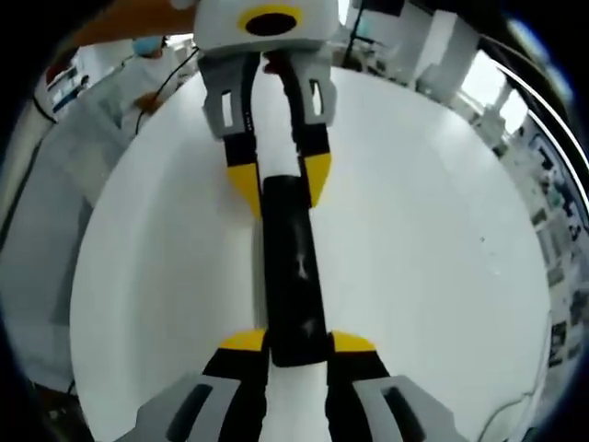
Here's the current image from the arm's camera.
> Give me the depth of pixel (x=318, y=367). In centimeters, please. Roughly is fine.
I'd say 13 centimeters.
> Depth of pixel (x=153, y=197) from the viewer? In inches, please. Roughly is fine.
Approximately 7 inches.
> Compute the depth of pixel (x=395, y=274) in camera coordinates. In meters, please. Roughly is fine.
I'd estimate 0.17 meters.
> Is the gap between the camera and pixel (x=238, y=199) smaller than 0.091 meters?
No.
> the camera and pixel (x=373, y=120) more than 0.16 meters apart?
Yes.
